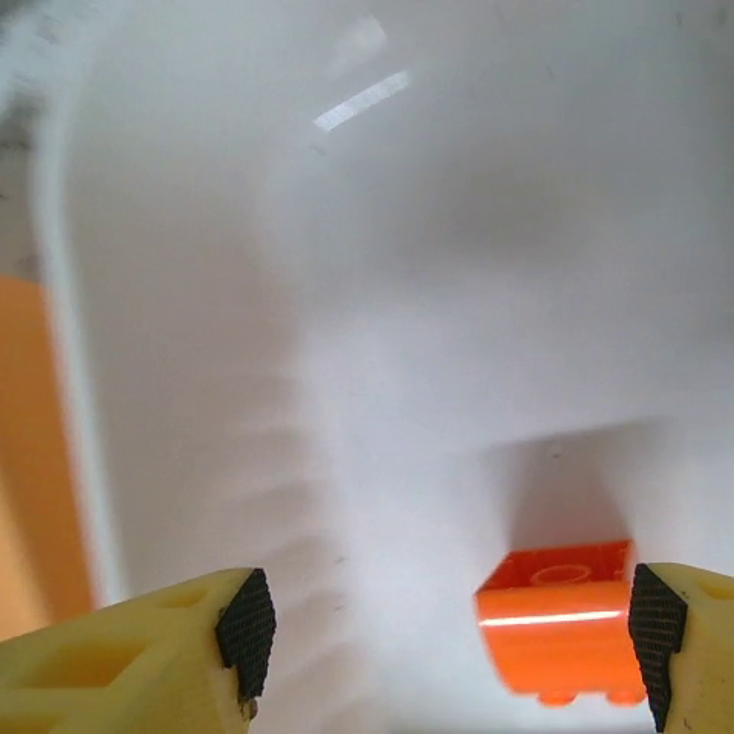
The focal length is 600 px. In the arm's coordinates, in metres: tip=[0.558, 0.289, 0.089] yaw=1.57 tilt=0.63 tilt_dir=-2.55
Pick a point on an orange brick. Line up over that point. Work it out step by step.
Orange brick: at (560, 620)
Spot straight below the gripper: (540, 523)
Offset right in the image ≈ 0.011 m
Offset up in the image ≈ -0.013 m
Image right, in the arm's axes = (cos(yaw), sin(yaw)) = (cos(1.57), sin(1.57)) = (0.001, 1.000)
Image up, in the arm's axes = (-sin(yaw), cos(yaw)) = (-1.000, 0.001)
Move = offset right * image right + offset up * image up = 0.011 * (0.001, 1.000) + (-0.013) * (-1.000, 0.001) = (0.013, 0.011) m
New position = tip + move = (0.558, 0.289) + (0.013, 0.011) = (0.571, 0.300) m
Distance to move = sqrt(0.013^2 + 0.011^2) = 0.017 m
Lined up before the move (within 0.02 m)? 0.017 < 0.02, so yes
